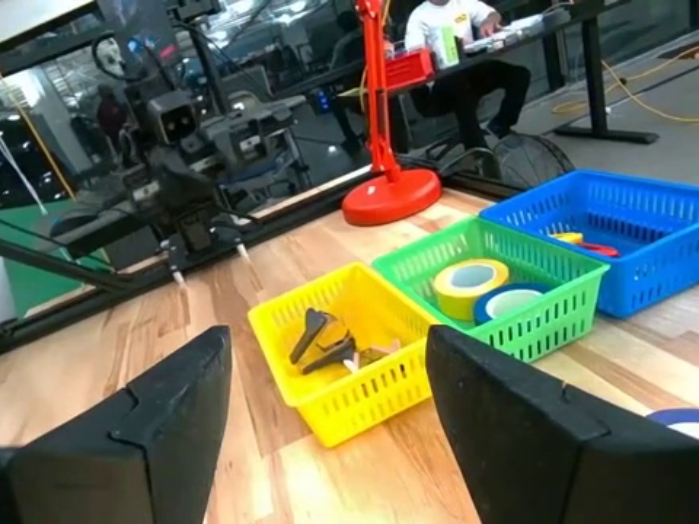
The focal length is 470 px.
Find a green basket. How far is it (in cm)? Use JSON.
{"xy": [552, 320], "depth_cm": 30.8}
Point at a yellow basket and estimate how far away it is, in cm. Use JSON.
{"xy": [342, 401], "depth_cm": 30.3}
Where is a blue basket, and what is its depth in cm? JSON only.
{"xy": [624, 223], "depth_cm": 40.7}
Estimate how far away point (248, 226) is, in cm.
80.1
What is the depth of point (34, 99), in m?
3.54
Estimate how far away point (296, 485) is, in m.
0.31
